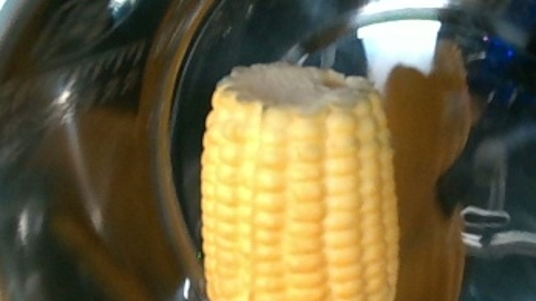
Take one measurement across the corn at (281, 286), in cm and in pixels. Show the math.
Actual size ~ 4.3 cm
Edge pixels: (206, 286), (396, 286)
Apparent size = 396 - 206 = 190 px
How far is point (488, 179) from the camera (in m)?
0.239
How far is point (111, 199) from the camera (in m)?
0.242
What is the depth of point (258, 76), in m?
0.132
